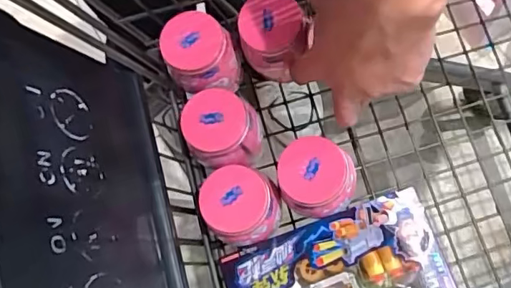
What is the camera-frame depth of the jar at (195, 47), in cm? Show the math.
Edge pixels: (160, 51), (235, 51)
True size parallel to the image plane ≈ 6.7 cm
Size in the image = 235 - 160 = 75 px
Focal length ≈ 520 px
Distance from the camera = focal length × true size / size in the image = 520 × 6.7 / 75 = 46.5 cm
